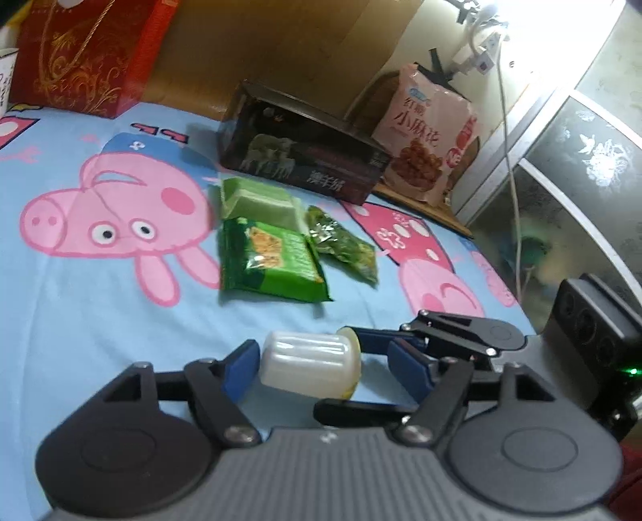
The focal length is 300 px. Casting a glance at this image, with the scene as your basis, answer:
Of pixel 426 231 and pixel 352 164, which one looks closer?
pixel 352 164

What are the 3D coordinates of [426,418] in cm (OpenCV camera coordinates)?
(2.5, 3.6, 6.6)

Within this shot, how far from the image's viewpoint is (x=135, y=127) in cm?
25.8

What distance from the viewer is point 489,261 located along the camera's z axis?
0.72 meters

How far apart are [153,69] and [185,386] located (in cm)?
47.5

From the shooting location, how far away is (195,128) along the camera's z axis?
0.33m

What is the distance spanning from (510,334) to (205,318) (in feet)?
0.67

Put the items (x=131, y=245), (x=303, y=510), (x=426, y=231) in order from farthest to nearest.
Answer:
(x=426, y=231)
(x=131, y=245)
(x=303, y=510)

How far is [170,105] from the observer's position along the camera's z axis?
13.85 inches

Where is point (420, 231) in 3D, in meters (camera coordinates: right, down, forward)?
(0.143, -0.068, 0.450)

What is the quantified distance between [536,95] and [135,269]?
0.91 meters

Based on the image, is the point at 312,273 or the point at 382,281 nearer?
the point at 312,273

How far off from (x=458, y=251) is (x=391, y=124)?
10.07 inches

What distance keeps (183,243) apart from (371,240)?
21.0cm

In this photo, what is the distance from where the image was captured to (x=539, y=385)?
2.82 inches

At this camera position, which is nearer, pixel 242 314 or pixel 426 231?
pixel 242 314

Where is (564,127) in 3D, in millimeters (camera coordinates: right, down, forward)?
(602, -378, 512)

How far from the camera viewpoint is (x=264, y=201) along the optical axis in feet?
0.76

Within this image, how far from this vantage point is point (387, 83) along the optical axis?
18.37 inches

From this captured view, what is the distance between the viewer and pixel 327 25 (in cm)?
34.4

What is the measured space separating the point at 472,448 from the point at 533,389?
39 mm

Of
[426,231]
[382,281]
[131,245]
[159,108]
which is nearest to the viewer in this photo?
[131,245]

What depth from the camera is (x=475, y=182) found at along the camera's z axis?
0.72 m
